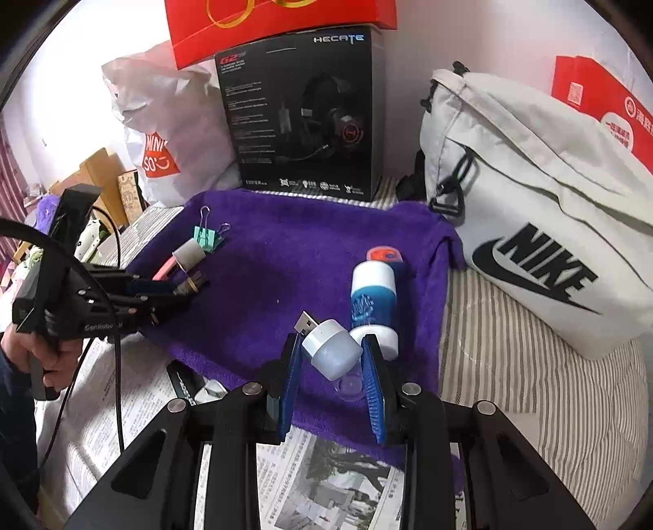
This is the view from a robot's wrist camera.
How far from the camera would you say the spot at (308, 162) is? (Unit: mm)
312
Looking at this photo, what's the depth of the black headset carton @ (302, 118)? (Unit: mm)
264
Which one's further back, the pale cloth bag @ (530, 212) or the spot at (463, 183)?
spot at (463, 183)
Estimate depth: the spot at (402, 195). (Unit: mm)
331
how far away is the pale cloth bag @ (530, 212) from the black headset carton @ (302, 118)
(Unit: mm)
268
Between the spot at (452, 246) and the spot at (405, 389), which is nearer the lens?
spot at (405, 389)
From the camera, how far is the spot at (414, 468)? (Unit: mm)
46
